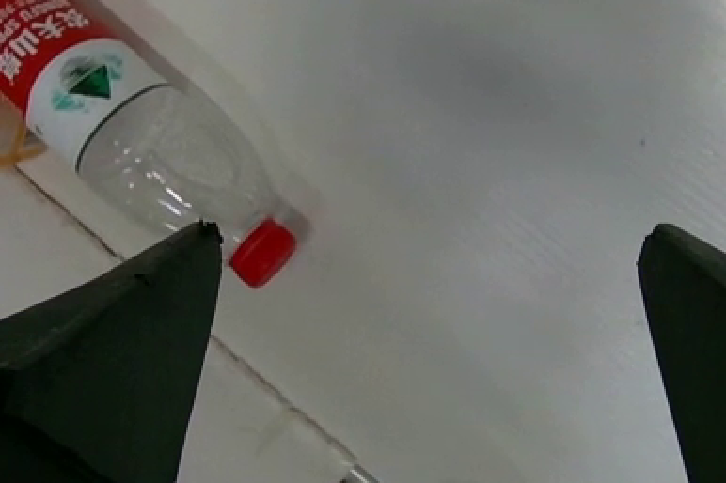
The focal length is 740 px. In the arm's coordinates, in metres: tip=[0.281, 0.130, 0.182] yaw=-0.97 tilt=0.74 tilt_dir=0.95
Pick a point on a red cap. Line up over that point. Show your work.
Red cap: at (268, 247)
Where the gripper would land: (565, 109)
Error right in the image ≈ -0.133 m
Error up in the image ≈ -0.065 m
Image right, in the arm's axes = (cos(yaw), sin(yaw)) = (cos(-0.97), sin(-0.97)) = (0.565, -0.825)
Image up, in the arm's axes = (-sin(yaw), cos(yaw)) = (0.825, 0.565)
Move = error right × image right + error up × image up = -0.133 × (0.565, -0.825) + (-0.065) × (0.825, 0.565) = (-0.129, 0.073) m
New position = tip + move = (0.281, 0.130) + (-0.129, 0.073) = (0.152, 0.203) m
Length of the move = √((-0.129)² + 0.073²) = 0.148 m
Lined up already (within 0.02 m)? 0.148 ≥ 0.02, so no
